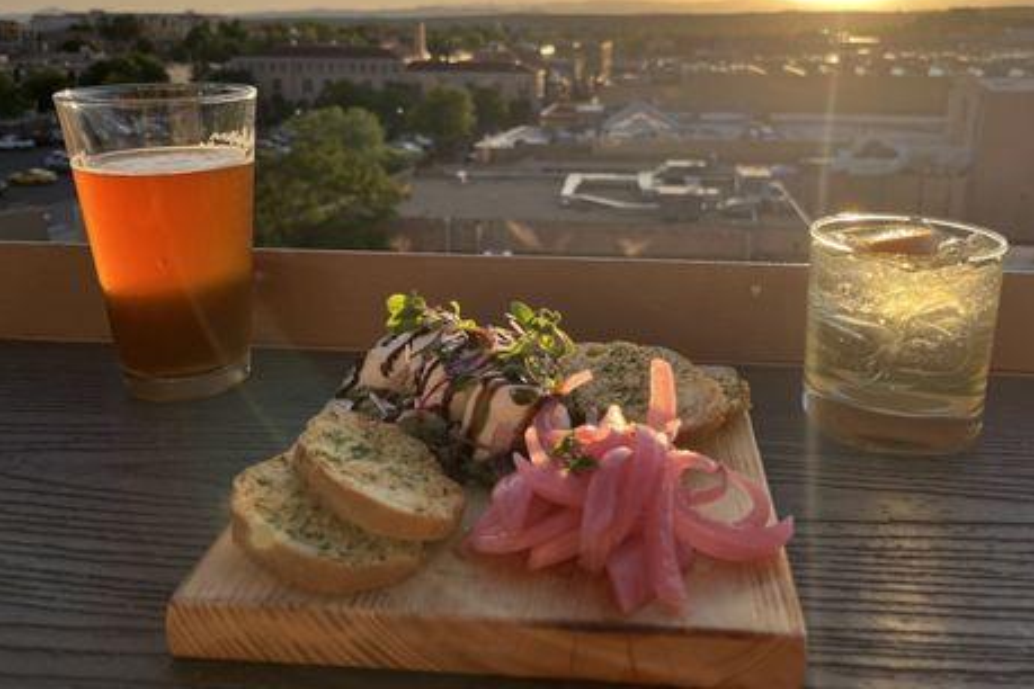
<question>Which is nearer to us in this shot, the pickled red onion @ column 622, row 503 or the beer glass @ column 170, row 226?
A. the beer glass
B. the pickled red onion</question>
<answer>B</answer>
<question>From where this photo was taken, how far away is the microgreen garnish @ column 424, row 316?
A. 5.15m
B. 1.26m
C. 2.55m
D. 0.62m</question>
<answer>D</answer>
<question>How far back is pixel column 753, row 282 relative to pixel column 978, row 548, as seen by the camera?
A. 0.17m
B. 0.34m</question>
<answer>A</answer>
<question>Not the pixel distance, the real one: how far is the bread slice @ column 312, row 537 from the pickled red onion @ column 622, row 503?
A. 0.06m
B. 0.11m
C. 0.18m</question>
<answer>B</answer>
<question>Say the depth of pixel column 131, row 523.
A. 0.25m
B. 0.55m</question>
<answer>B</answer>
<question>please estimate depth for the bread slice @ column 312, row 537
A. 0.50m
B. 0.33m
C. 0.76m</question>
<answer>A</answer>
